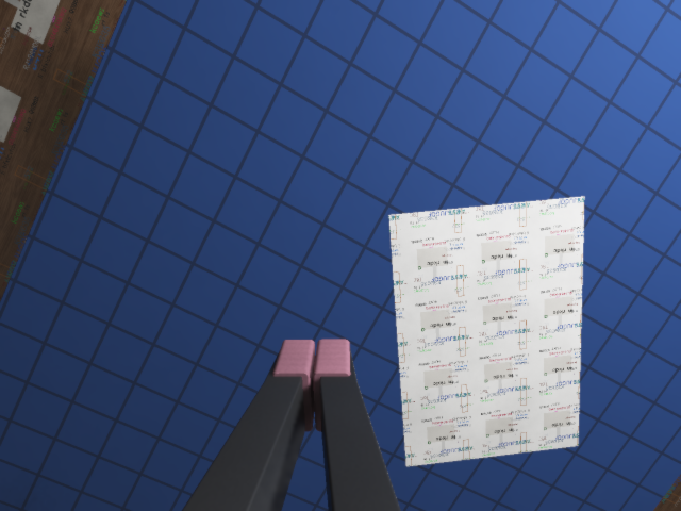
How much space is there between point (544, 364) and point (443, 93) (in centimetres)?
31.9

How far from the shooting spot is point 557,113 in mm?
319

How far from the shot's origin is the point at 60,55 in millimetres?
913

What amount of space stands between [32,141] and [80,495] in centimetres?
105.9

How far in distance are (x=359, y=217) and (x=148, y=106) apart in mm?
229

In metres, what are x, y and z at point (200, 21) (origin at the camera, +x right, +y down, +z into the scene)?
(-0.130, -0.217, 0.292)

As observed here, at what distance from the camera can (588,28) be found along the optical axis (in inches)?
12.15

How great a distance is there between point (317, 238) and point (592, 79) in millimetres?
321

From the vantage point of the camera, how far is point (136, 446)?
0.35 metres

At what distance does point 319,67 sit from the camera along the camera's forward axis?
0.30 m

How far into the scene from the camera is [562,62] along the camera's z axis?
1.024 feet

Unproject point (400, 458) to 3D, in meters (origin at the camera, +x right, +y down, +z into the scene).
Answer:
(0.071, 0.239, 0.369)

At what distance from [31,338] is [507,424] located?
0.53 metres

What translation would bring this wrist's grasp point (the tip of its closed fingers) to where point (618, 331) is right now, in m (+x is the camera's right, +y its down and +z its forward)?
(0.326, 0.049, 0.251)

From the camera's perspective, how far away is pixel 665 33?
313 mm

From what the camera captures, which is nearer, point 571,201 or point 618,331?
point 571,201

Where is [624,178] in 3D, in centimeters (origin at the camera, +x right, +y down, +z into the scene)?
(30.1, -8.2, 33.3)

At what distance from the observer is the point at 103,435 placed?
34.8 centimetres

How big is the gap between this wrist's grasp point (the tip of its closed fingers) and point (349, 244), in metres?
0.23

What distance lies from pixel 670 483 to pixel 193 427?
0.59 m

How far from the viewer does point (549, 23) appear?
306 millimetres

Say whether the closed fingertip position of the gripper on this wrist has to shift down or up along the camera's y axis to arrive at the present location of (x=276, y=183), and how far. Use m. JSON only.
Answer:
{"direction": "up", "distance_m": 0.111}

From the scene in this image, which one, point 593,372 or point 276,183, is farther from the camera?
point 593,372
